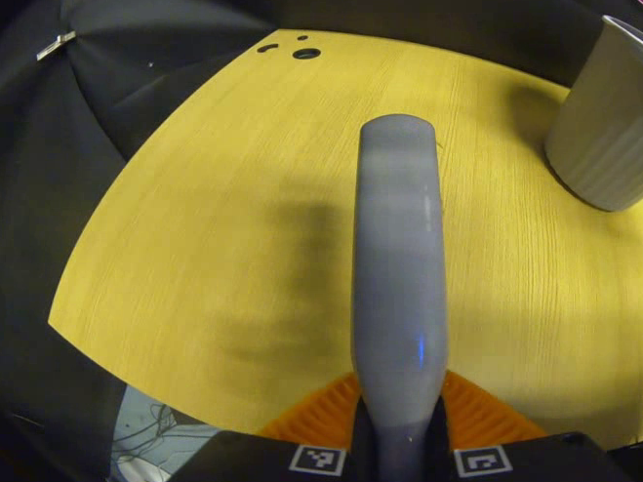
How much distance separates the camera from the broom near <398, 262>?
11 centimeters

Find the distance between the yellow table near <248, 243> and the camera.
32 centimeters

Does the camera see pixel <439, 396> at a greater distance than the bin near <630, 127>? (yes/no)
No

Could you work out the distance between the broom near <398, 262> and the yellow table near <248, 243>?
23 centimeters

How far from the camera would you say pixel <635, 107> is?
16 centimeters

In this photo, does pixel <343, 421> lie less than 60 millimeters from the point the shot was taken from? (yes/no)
No

